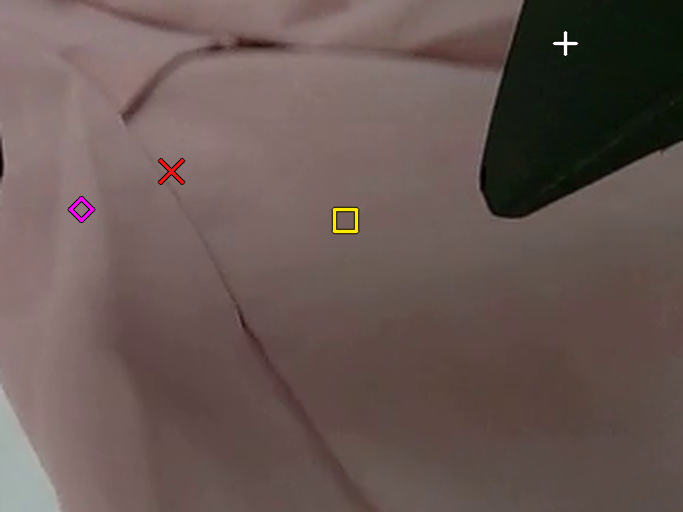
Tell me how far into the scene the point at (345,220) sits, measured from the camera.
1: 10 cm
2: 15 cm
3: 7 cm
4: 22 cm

4

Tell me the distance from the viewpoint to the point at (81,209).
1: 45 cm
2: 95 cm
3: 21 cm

3

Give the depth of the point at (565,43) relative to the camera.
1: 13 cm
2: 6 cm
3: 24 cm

1

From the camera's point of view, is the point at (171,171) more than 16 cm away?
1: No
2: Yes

2

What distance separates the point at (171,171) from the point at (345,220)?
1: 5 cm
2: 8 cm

1

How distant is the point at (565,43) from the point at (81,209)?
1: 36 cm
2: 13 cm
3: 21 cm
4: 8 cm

2

